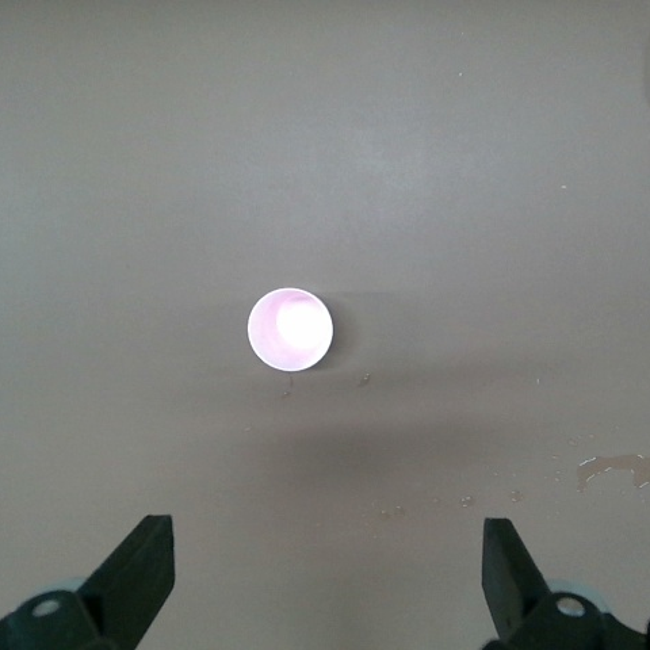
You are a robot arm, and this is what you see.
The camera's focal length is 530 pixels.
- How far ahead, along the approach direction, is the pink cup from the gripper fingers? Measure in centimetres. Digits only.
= 38.6
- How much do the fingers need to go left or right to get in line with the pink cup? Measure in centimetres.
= left: 6.9
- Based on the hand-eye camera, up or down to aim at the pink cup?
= up
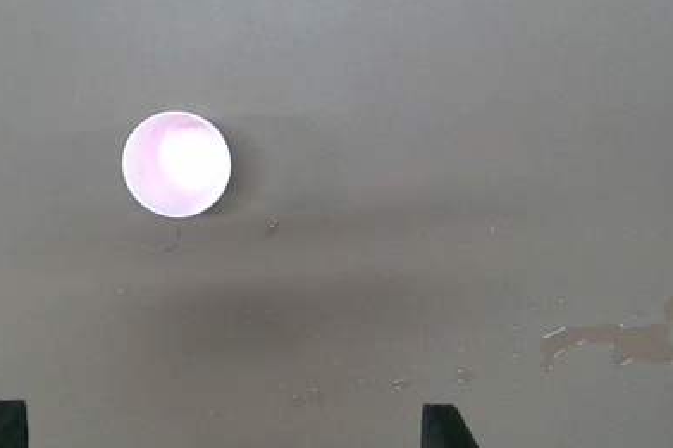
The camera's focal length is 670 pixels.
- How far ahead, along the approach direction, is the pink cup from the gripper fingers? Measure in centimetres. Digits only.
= 38.5
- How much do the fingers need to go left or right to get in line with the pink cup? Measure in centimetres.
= left: 6.8
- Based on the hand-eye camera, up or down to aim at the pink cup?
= up
